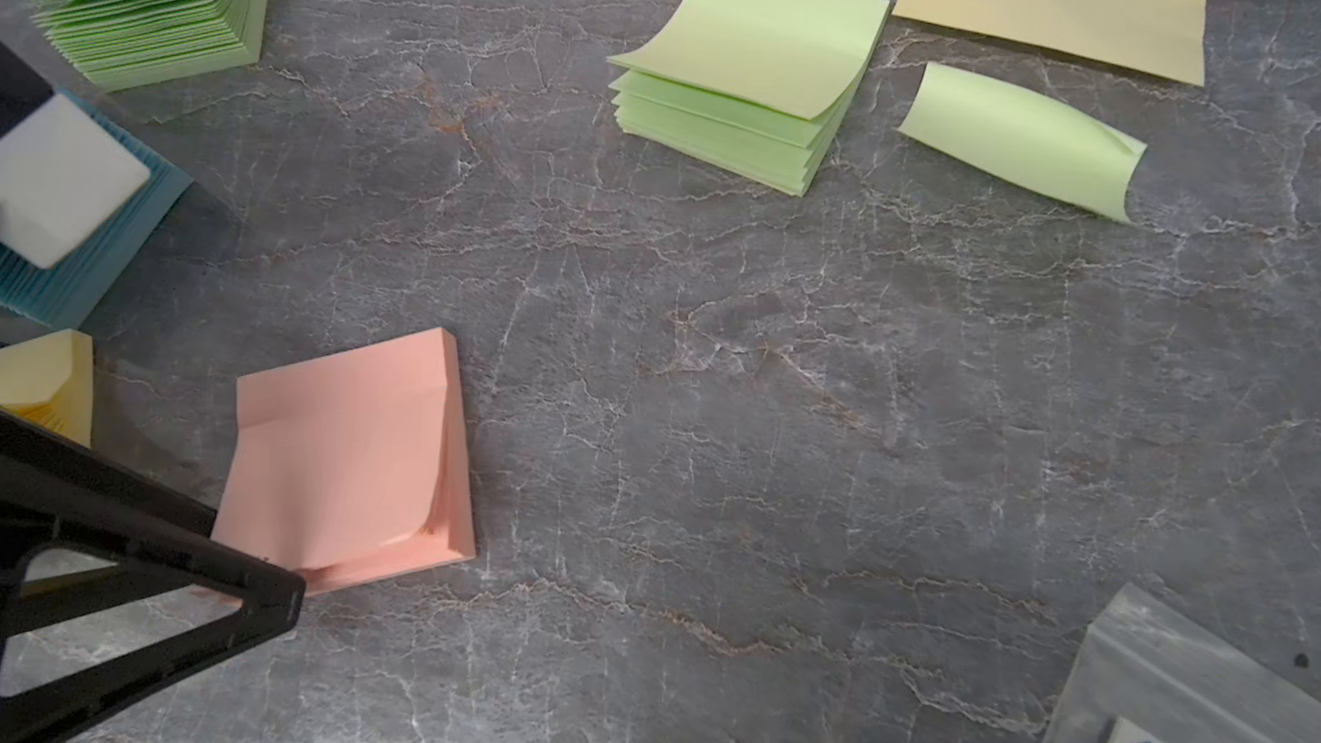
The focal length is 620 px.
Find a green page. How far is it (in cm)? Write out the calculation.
Location: (990, 121)
Endpoints: (917, 94), (1130, 179)
Apparent size = √((1130 - 917)² + (179 - 94)²) = 229 px
Actual size ≈ 7.6 cm
Depth = focal length × actual size / apparent size = 620 × 7.6 / 229 = 20.6 cm
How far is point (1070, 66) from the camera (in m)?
0.23
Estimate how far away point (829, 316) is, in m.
0.21
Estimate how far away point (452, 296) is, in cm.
23.9
